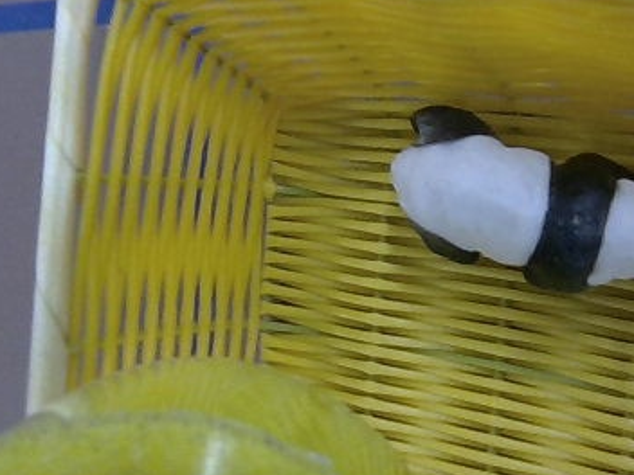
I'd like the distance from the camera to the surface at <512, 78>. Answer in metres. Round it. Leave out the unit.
0.23

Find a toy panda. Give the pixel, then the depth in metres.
<550, 213>, 0.20 meters

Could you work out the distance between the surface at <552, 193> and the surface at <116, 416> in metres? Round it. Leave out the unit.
0.13

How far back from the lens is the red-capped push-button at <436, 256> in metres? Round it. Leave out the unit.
No red-capped push-button in view

